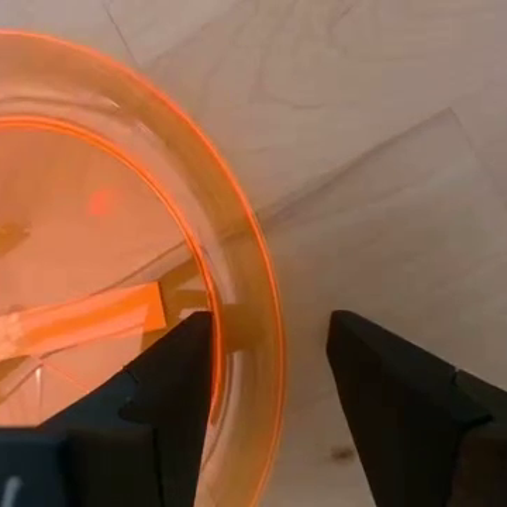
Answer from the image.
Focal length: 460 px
[request] Say whether the arm needs to shift left or right to align with the small orange plate at (14, 282).
A. right
B. left
[reply] B
[request] Is the small orange plate at (14, 282) still farther away than 0.048 m along the line the tool tip is pointing?
A. No
B. Yes
[reply] A
[request] Along the hand's up/down axis, how far is the small orange plate at (14, 282) from the gripper's pointing line?
[reply] up: 0.005 m
